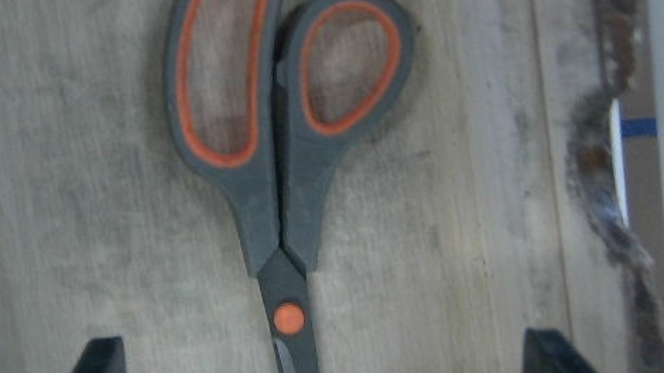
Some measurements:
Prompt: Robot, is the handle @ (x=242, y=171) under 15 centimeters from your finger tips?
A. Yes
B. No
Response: A

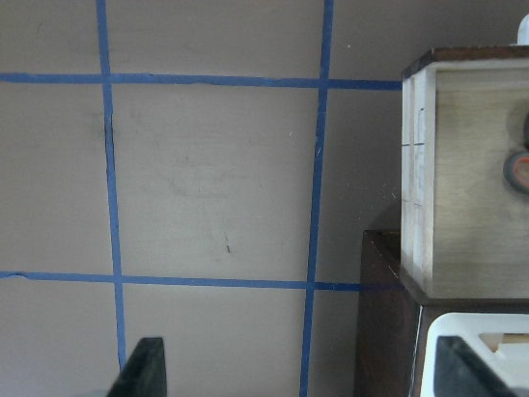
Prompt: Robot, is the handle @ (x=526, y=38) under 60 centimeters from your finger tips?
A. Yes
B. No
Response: A

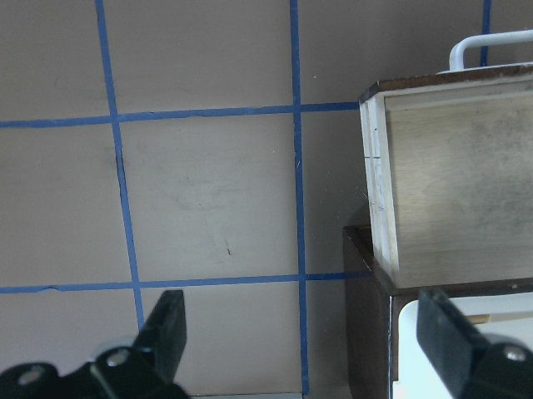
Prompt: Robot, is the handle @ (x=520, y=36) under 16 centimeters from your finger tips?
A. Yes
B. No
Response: B

